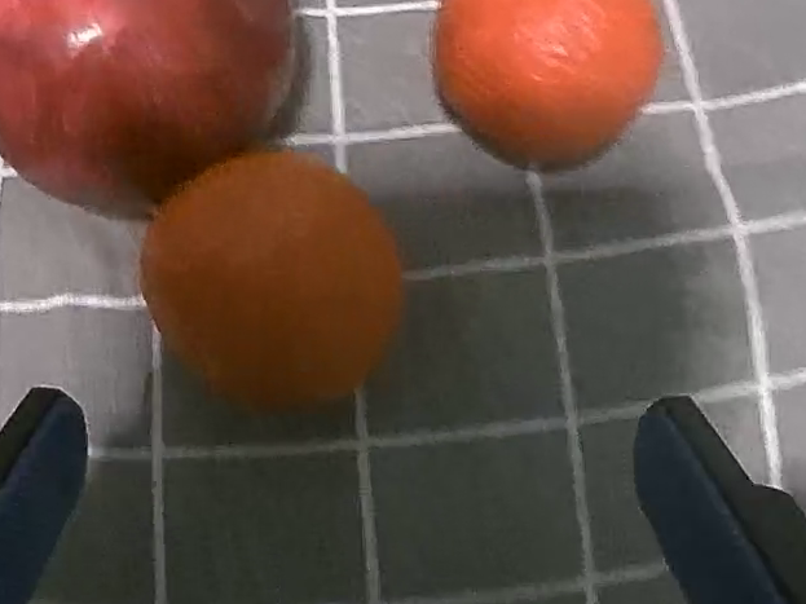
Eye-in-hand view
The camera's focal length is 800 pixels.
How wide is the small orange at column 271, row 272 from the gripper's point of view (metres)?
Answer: Around 0.041 metres, I'd say.
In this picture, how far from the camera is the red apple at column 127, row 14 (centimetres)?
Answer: Roughly 12.2 centimetres from the viewpoint.
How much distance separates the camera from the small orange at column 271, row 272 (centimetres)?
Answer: It's roughly 12.4 centimetres from the lens.
